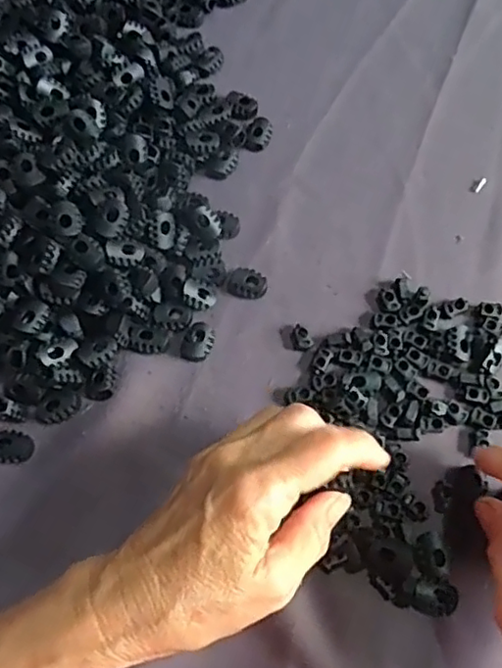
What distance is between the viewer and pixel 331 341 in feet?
1.139

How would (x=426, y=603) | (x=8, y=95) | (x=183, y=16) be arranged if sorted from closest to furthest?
(x=426, y=603) → (x=8, y=95) → (x=183, y=16)

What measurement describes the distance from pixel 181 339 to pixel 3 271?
106 mm

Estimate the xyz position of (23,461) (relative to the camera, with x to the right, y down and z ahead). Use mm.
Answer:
(-121, 68, 331)

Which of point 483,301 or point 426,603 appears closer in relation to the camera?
point 426,603

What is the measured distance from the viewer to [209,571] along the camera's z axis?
0.776 feet

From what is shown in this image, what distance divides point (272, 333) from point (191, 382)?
0.055 metres

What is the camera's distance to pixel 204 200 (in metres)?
0.387

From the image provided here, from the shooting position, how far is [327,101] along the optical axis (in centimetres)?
41.4

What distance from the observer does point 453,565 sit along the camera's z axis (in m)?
0.304

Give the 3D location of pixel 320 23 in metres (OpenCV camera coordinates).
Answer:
(0.051, -0.228, 0.441)

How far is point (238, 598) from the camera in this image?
0.785 feet

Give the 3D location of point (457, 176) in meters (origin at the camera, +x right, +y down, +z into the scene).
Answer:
(0.135, -0.103, 0.390)

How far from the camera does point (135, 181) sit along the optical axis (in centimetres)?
36.0

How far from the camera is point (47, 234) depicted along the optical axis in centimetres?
33.5

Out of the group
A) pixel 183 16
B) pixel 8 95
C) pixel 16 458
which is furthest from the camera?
pixel 183 16

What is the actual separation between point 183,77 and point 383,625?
35.3 cm

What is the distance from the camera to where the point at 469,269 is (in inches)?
14.37

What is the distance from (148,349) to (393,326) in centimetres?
14.2

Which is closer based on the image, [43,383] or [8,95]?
[43,383]

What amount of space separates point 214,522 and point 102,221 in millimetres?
182

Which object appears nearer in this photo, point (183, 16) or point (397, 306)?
point (397, 306)

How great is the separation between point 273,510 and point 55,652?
97 mm
